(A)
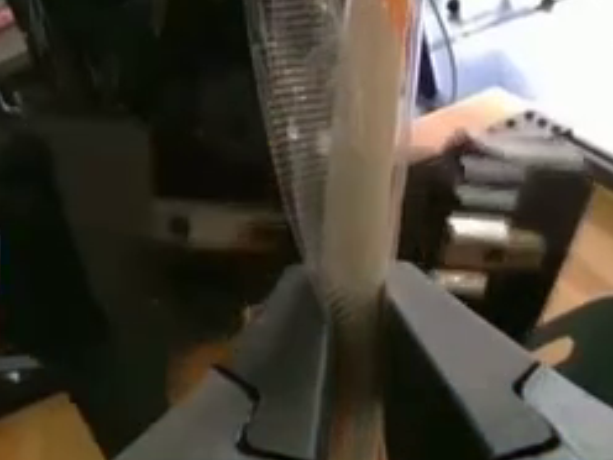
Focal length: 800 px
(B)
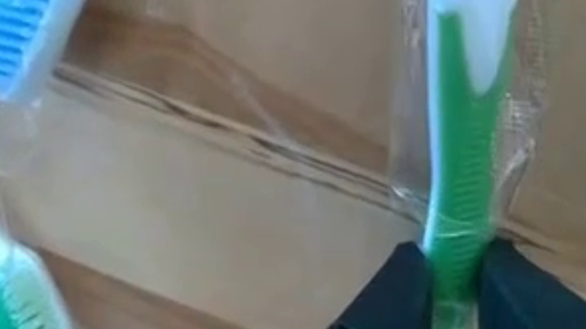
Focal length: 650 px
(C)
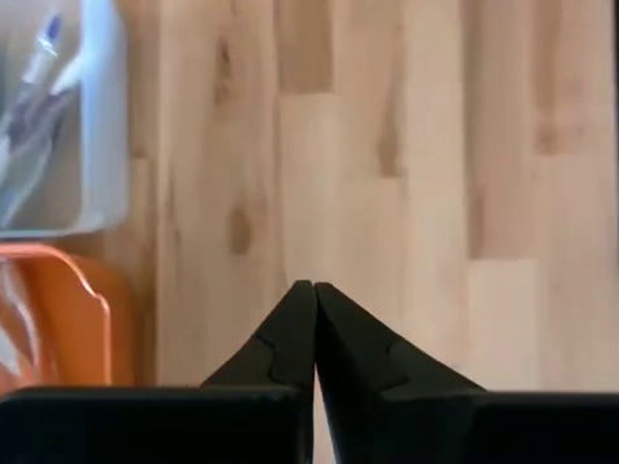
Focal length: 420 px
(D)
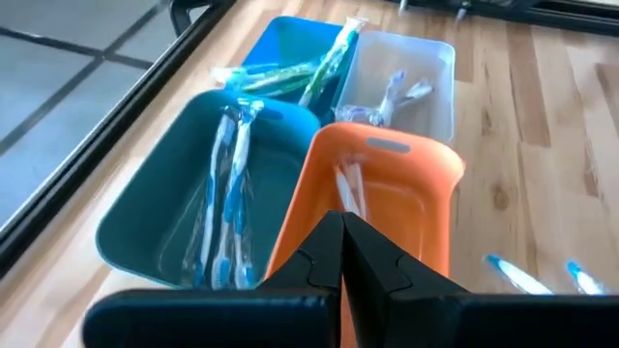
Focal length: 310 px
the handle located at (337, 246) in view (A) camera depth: 9.3 centimeters
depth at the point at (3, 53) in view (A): 103.4 centimeters
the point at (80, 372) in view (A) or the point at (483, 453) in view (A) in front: the point at (483, 453) in view (A)
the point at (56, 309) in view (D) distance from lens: 28.6 centimeters
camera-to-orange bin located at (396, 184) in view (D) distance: 35.4 centimeters
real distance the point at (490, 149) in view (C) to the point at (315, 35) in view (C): 14.8 centimeters
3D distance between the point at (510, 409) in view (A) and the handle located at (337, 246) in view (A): 3.2 centimeters
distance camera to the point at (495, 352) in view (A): 7.9 centimeters
